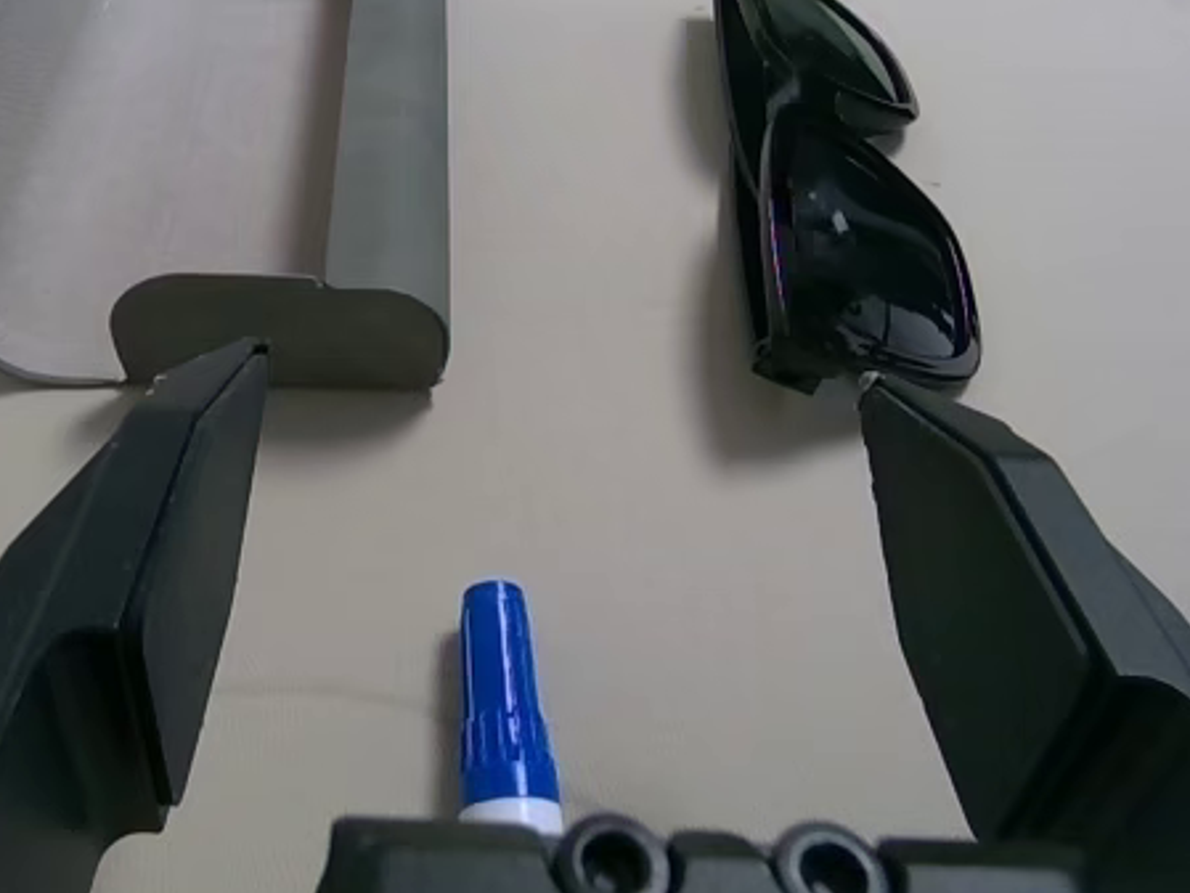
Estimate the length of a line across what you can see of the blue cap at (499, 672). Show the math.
Physical span ≈ 3.2 cm
Edge pixels: (492, 581), (510, 794)
Span in pixels = √((510 − 492)² + (794 − 581)²) = 214 px
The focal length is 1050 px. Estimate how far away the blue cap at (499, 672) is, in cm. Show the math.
Depth = focal length × physical span ÷ span in pixels = 1050 × 3.2 ÷ 214 = 15.7 cm
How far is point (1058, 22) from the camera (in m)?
0.302
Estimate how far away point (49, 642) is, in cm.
7.6
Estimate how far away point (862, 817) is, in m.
0.150
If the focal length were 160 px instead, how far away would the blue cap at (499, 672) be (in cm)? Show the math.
Depth = focal length × physical span ÷ span in pixels = 160 × 3.2 ÷ 214 = 2.4 cm
